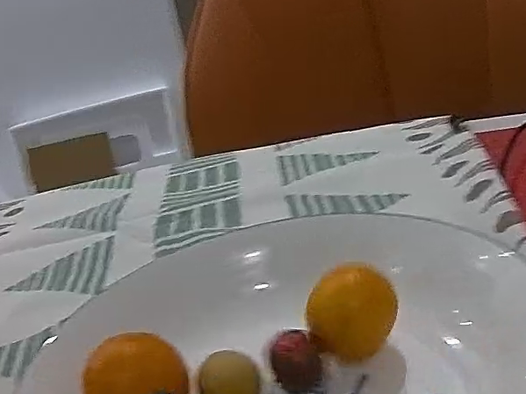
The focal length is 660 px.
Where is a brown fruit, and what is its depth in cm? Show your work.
Location: (296, 361)
Opposite edges: (284, 331), (307, 393)
Size in the image = √((307 - 284)² + (393 - 331)²) = 66 px
Real size ≈ 2.6 cm
Depth = focal length · real size / size in the image = 660 · 2.6 / 66 = 26.0 cm
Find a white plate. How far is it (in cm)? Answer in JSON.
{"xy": [486, 333], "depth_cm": 24.2}
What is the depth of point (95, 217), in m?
0.459
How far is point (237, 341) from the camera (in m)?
0.291
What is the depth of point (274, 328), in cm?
29.4
